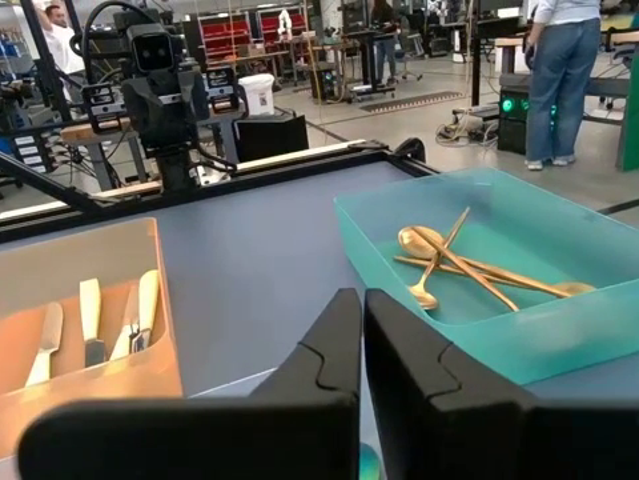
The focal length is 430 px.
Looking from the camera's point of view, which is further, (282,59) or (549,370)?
(282,59)

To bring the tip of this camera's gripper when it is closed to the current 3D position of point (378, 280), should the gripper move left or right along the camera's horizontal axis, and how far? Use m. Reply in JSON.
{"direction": "right", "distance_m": 0.040}

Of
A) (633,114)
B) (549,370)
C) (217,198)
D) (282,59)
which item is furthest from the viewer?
(282,59)

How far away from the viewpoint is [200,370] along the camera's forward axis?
0.341 meters

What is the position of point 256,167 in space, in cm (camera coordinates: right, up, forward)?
(-11.5, 13.2, 78.9)

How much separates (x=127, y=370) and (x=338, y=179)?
515mm

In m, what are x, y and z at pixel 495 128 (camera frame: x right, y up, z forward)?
(1.471, 0.928, 3.609)

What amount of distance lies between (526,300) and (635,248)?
0.285ft

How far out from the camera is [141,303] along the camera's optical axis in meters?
0.424

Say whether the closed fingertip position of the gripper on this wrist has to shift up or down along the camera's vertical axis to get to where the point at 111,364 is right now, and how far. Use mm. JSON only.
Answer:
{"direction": "down", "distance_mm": 56}

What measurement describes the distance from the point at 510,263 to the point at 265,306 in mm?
239

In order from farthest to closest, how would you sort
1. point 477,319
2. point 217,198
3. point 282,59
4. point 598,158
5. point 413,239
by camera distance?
point 282,59 > point 598,158 > point 217,198 > point 413,239 > point 477,319

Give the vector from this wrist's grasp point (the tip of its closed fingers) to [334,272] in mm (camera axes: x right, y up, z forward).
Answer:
(6, -15, 341)

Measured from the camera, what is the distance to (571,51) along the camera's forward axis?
2458 millimetres

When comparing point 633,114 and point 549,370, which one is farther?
point 633,114

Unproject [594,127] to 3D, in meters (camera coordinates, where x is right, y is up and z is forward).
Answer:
(2.314, 0.948, 3.629)

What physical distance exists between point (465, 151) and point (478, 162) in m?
0.301

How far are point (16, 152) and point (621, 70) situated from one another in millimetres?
3901

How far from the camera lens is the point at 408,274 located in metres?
0.424

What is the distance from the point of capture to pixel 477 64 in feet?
12.531

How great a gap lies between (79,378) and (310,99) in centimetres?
517.1

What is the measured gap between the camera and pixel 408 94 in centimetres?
503.6

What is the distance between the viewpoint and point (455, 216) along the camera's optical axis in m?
0.513

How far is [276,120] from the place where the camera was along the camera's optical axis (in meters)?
2.779

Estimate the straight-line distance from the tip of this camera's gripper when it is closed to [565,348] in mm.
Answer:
238

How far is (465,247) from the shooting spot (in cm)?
45.9
